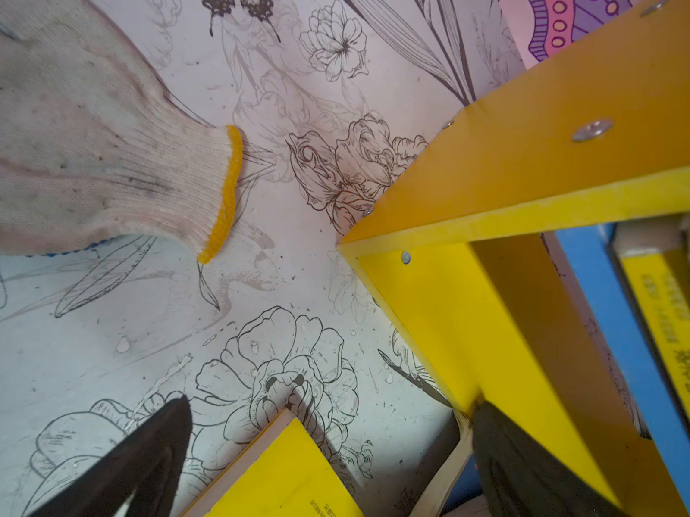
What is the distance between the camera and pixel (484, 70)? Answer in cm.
About 32.6 cm

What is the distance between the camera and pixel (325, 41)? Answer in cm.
About 21.8 cm

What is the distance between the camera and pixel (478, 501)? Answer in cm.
About 21.7 cm

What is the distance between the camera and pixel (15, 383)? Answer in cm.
About 12.0 cm

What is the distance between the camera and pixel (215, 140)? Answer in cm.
About 16.1 cm

